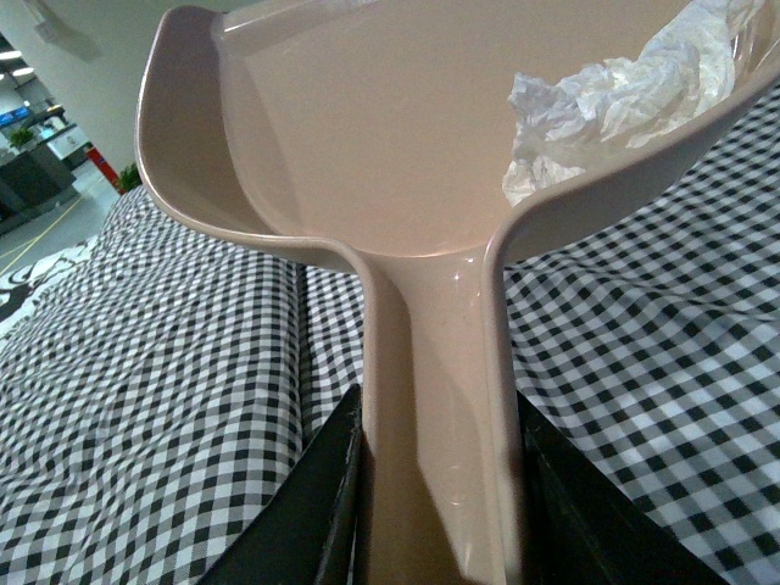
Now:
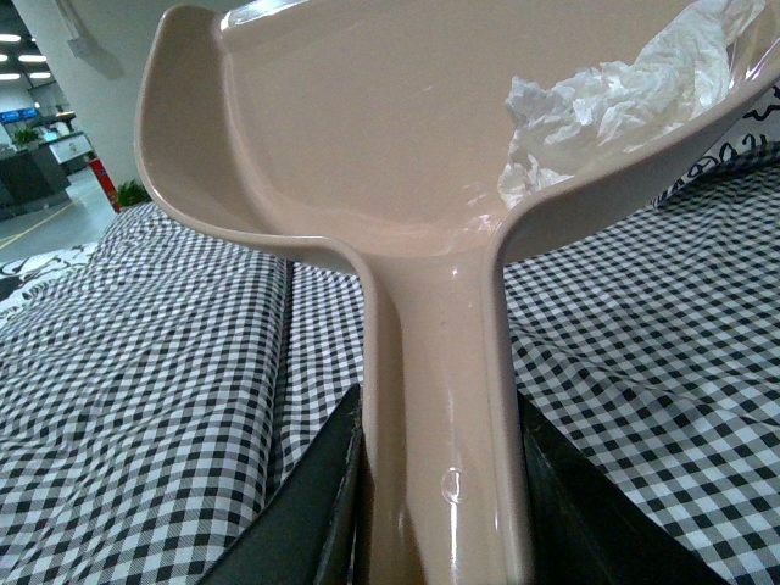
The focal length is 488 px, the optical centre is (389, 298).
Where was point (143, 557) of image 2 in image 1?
out of view
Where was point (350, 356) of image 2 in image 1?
hidden
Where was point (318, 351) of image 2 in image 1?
[342, 323]
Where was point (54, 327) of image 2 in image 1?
[54, 338]
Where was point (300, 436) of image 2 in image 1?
hidden
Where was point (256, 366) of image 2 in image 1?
[272, 355]
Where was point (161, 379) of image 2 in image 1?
[169, 386]
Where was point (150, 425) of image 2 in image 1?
[160, 446]
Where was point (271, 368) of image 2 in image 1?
[290, 354]
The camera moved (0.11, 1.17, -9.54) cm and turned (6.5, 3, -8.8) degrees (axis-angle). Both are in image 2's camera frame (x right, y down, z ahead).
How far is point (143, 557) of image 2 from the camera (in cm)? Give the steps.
In image 1: out of view, so can't triangulate
Estimated depth ≈ 34.8 cm
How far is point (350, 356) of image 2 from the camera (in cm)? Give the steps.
In image 1: hidden, so can't triangulate
Estimated depth ≈ 65.5 cm
